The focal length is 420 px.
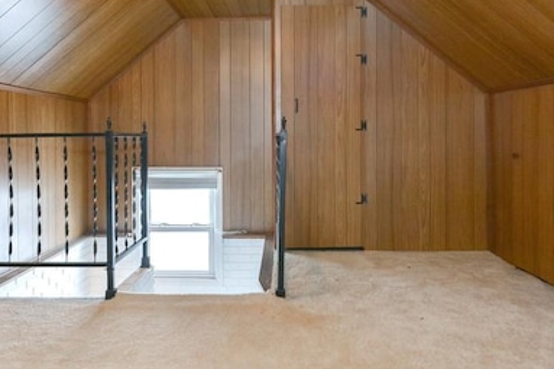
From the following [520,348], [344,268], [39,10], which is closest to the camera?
[520,348]

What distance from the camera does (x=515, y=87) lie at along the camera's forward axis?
2.97m

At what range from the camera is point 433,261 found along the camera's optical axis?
3213 millimetres

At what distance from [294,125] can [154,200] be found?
5.45 ft

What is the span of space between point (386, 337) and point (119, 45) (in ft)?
9.61

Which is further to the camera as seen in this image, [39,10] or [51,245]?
[51,245]

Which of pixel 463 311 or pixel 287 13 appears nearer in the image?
pixel 463 311

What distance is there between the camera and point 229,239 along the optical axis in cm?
399

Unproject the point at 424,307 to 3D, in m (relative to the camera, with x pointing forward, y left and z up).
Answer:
(2.37, -0.78, -0.64)

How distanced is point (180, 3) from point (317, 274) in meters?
2.42

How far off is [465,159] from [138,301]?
262 centimetres

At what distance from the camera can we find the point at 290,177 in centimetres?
339

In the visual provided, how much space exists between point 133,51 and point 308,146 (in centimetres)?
182

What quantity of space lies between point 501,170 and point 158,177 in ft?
9.53

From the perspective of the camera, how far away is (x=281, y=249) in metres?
2.34

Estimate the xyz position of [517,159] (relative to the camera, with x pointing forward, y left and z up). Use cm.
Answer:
(300, -166, 19)

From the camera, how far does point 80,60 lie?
3.16 m

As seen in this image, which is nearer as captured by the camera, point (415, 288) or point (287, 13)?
point (415, 288)

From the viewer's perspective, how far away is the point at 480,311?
7.60 feet

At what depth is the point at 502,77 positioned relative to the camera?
9.75ft

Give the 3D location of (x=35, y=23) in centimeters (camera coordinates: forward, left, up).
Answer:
(238, 145, 96)

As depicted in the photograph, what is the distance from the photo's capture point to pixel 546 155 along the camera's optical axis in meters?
2.68

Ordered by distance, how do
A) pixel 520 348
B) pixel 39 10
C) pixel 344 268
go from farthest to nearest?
pixel 344 268
pixel 39 10
pixel 520 348
